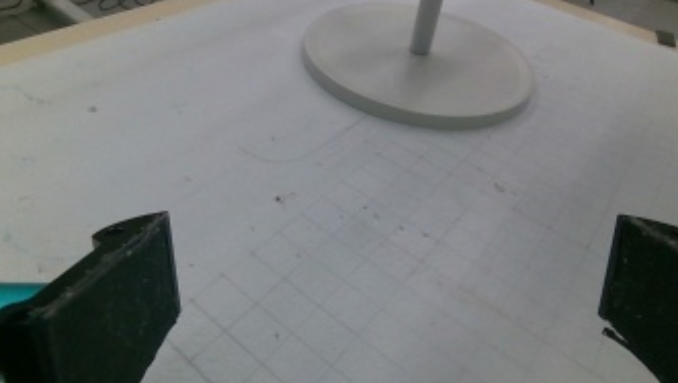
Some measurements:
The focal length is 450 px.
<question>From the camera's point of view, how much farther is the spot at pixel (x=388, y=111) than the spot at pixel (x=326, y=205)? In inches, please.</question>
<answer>Around 2.7 inches</answer>
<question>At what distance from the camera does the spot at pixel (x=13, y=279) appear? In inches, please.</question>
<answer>Around 8.3 inches</answer>
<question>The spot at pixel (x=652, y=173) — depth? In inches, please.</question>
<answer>Around 12.9 inches</answer>
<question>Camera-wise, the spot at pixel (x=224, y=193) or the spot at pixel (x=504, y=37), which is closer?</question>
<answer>The spot at pixel (x=224, y=193)</answer>
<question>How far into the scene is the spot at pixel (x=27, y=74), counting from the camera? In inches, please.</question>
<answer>Around 13.2 inches</answer>
